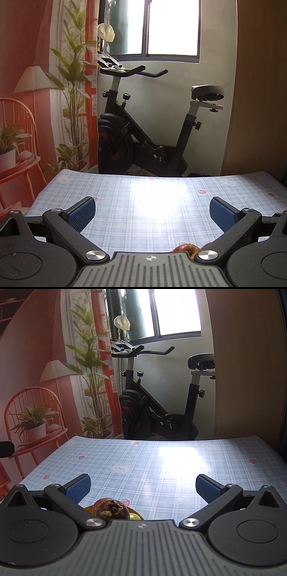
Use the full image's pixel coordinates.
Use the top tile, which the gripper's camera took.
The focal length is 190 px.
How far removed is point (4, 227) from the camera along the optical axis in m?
0.069

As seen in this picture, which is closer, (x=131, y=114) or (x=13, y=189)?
(x=13, y=189)

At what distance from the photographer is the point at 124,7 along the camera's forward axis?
1.530m

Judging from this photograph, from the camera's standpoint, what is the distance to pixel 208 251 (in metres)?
0.060

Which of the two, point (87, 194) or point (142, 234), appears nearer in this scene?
point (142, 234)

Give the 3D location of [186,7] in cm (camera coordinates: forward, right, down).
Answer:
(133.1, 35.2, -119.9)

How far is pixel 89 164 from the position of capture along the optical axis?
1331 mm

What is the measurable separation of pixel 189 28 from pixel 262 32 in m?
0.977

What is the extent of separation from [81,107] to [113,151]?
0.433m

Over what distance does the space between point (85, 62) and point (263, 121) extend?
3.449 feet

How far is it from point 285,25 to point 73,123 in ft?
4.093

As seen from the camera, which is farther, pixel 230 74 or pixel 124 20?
pixel 124 20

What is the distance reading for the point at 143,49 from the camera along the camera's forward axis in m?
1.576

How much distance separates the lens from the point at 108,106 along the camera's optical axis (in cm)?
138.1

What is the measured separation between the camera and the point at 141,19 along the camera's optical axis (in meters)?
1.505

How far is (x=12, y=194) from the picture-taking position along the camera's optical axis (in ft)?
2.544

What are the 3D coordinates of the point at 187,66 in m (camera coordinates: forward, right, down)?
(1.328, 0.328, -0.582)
